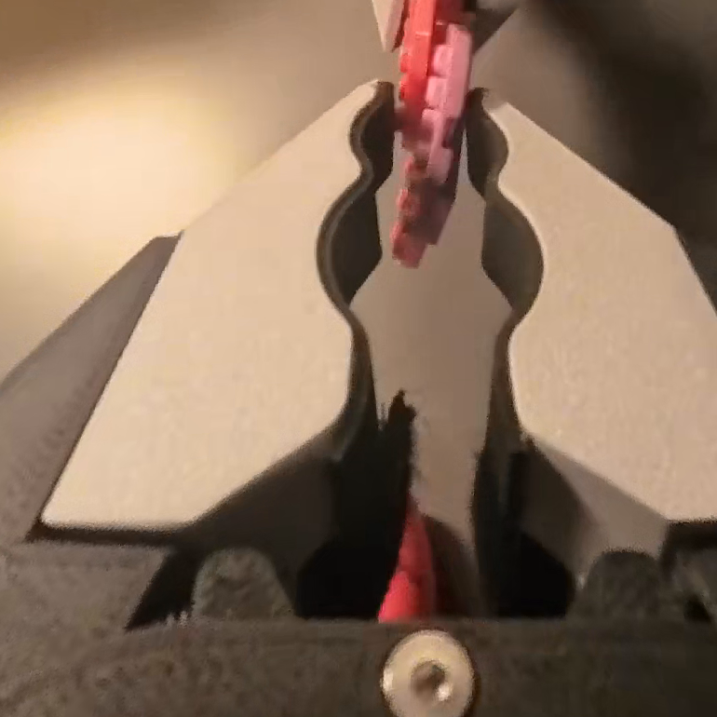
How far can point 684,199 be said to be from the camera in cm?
16.5

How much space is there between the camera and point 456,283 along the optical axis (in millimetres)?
178

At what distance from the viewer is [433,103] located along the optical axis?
124mm

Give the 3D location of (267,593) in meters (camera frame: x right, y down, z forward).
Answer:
(-0.006, 0.017, 0.065)

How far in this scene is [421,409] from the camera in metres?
0.173

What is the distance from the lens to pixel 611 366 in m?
0.078

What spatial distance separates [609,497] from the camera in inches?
2.72

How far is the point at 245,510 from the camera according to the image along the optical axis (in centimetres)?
7.1

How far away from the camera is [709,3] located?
0.574ft

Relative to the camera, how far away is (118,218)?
217mm

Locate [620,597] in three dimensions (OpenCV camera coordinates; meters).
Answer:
(0.021, 0.017, 0.062)

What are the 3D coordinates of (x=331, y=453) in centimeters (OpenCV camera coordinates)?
(-0.2, 0.8, 7.4)
